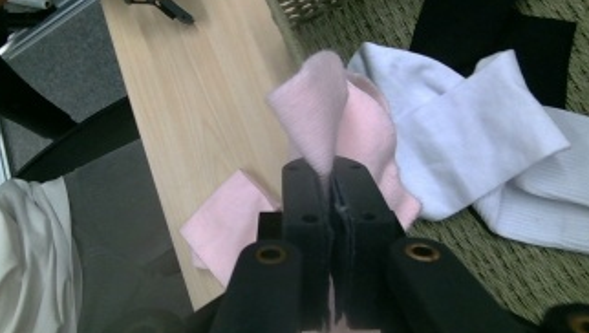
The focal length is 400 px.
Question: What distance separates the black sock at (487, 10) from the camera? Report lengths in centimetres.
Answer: 32.2 cm

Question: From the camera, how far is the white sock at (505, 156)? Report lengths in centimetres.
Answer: 28.4 cm

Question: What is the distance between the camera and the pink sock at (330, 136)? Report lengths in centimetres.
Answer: 11.8 cm

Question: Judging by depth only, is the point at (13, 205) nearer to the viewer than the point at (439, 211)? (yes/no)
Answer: No

